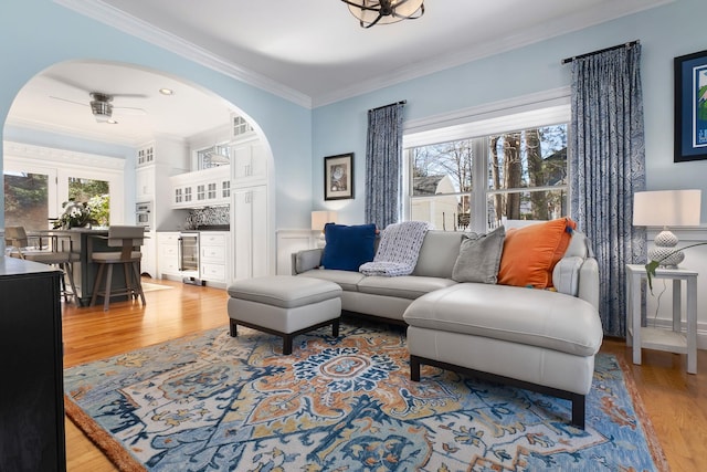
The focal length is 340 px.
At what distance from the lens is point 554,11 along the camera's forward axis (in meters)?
2.81

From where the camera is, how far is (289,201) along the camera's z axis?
442 centimetres

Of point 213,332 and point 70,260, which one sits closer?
point 213,332

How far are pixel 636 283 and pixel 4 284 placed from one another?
9.96 ft

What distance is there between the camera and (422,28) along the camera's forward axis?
3.02 meters

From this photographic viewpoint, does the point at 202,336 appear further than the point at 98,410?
Yes

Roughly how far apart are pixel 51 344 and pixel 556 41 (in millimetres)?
3873

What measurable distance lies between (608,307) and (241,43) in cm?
394

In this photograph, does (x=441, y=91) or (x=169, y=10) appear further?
(x=441, y=91)

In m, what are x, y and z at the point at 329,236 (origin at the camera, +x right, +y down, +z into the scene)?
(-0.25, 0.00, 3.56)

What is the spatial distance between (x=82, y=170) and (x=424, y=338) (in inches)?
270

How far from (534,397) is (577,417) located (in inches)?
10.8

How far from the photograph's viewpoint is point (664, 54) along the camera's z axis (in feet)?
8.36

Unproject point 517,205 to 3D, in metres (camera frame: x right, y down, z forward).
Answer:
(1.61, -0.30, 3.38)

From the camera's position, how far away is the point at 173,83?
160 inches

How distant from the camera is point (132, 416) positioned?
1.58 metres

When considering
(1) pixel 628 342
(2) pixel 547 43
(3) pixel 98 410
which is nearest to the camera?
(3) pixel 98 410

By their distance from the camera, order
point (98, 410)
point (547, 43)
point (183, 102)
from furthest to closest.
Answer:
point (183, 102)
point (547, 43)
point (98, 410)

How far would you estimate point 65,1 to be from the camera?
8.25ft

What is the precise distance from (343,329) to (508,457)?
5.93 feet

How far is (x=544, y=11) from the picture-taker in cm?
281

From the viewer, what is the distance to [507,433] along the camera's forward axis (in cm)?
143

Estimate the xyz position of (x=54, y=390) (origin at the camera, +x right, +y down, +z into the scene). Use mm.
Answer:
(-921, 477, 1060)
